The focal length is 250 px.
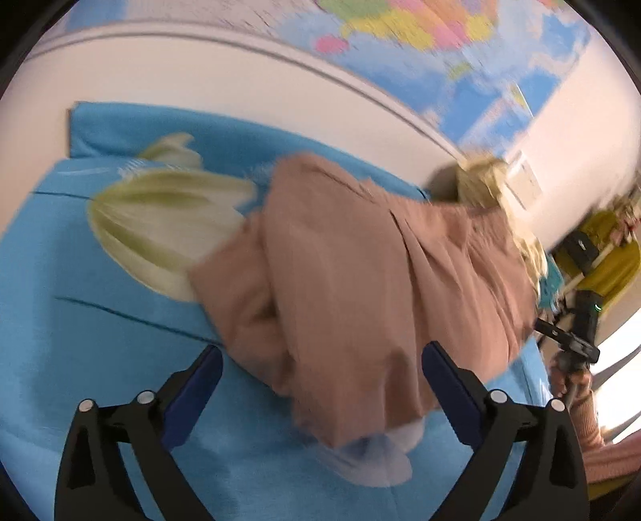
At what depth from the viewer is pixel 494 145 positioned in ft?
1.134

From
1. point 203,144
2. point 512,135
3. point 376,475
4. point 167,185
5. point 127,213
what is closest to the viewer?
point 376,475

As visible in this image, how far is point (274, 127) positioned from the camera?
0.896ft

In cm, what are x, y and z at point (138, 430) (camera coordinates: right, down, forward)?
(-5.1, 4.5, 4.4)

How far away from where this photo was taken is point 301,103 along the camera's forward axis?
0.254 m

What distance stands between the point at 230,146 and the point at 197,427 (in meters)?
0.292

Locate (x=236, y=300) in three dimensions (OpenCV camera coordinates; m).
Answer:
(-0.052, 0.018, 0.145)

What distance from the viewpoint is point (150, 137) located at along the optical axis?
0.695 ft

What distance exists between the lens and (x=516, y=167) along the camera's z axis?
39.3 cm

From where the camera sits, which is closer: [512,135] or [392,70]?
[392,70]

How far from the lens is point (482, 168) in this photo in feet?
1.217

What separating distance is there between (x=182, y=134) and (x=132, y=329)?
23.6 cm

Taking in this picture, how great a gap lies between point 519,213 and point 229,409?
797 millimetres

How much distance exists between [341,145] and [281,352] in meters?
0.297

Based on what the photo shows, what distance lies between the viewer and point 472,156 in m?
0.369

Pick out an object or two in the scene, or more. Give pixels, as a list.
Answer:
- pink trousers (361, 281)
- map (441, 48)
- blue flowered blanket (100, 361)

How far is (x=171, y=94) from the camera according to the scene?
192 millimetres
